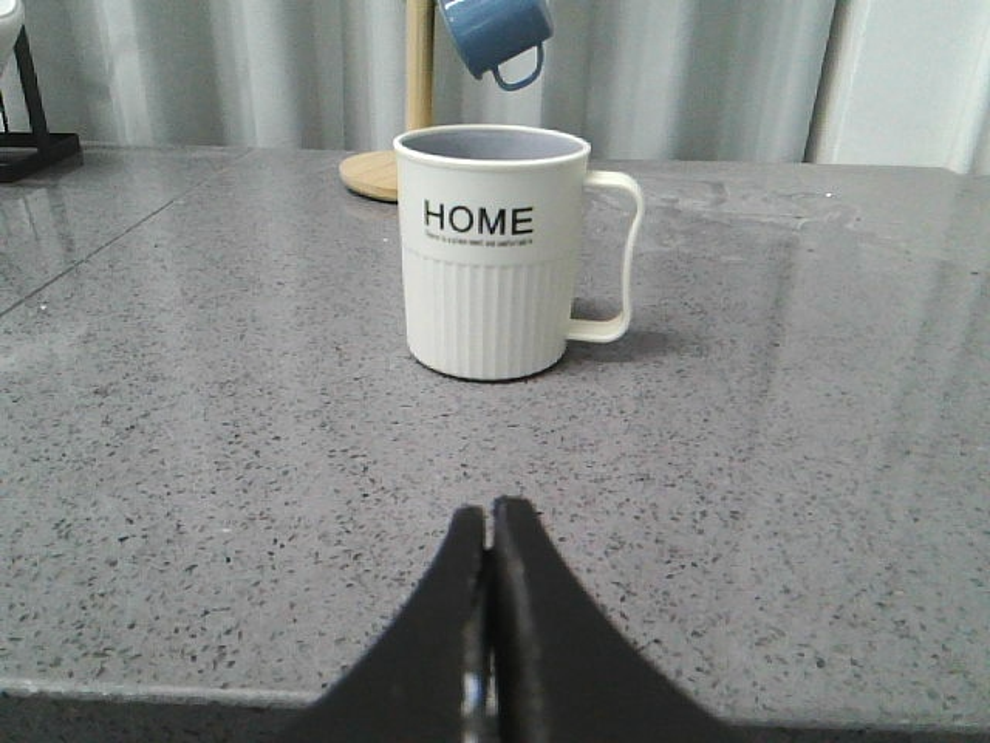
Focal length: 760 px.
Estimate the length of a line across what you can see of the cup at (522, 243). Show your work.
Physical span ~ 11.9 cm
Edges: (515, 125), (530, 375)
Span in pixels = sqrt((530 - 515)**2 + (375 - 125)**2) = 250 px
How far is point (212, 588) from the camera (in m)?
0.220
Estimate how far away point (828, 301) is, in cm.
43.2
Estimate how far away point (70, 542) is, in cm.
23.6
